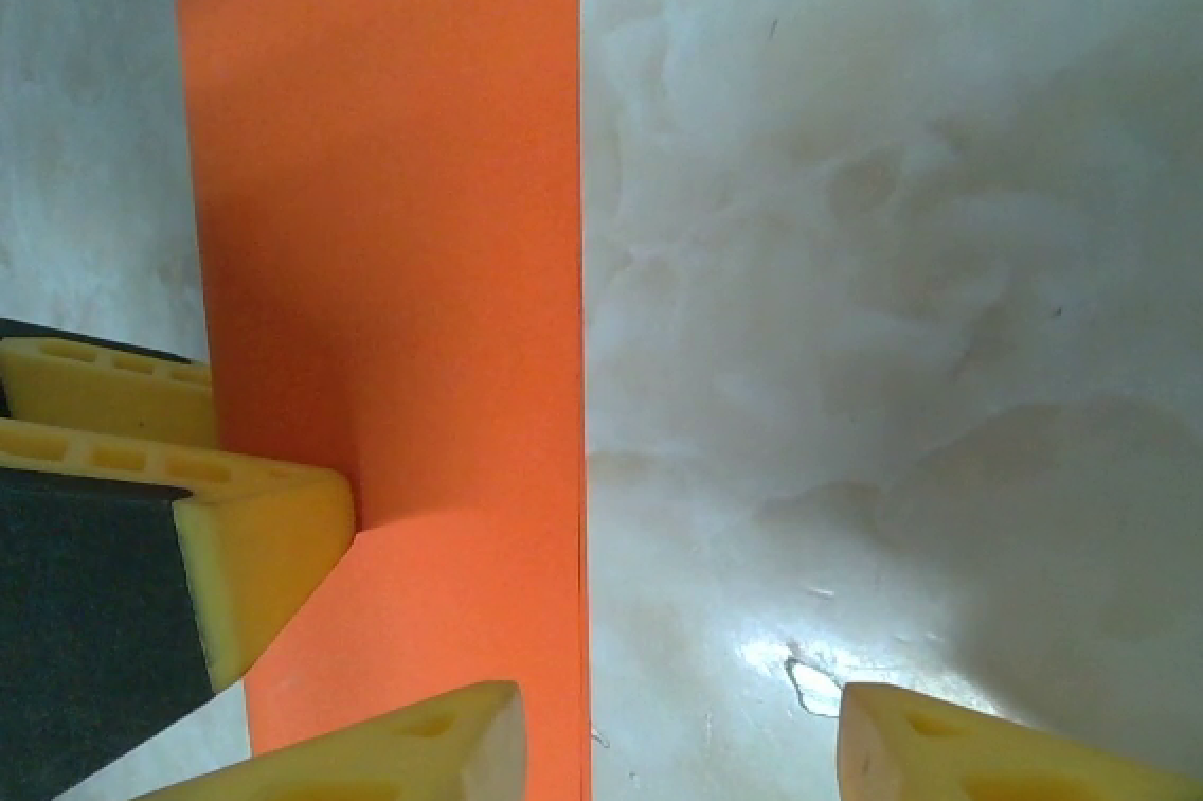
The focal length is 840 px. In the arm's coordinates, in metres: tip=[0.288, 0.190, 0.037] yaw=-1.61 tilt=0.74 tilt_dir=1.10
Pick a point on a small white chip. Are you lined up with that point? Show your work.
Small white chip: pixel (810, 681)
Where the gripper would land if it went straight down: (808, 642)
Offset right in the picture ≈ 0.000 m
Offset up in the picture ≈ -0.006 m
Picture right, in the arm's axes = (cos(yaw), sin(yaw)) = (cos(-1.61), sin(-1.61)) = (-0.039, -0.999)
Picture up, in the arm's axes = (-sin(yaw), cos(yaw)) = (0.999, -0.039)
Move = offset right × picture right + offset up × picture up = 0.000 × (-0.039, -0.999) + (-0.006) × (0.999, -0.039) = (-0.006, 0.000) m
Goal = tip + move = (0.288, 0.190) + (-0.006, 0.000) = (0.282, 0.190) m
Length of the move = √((-0.006)² + 0.000²) = 0.006 m
Lined up (within 0.02 m)? 0.006 < 0.02, so yes
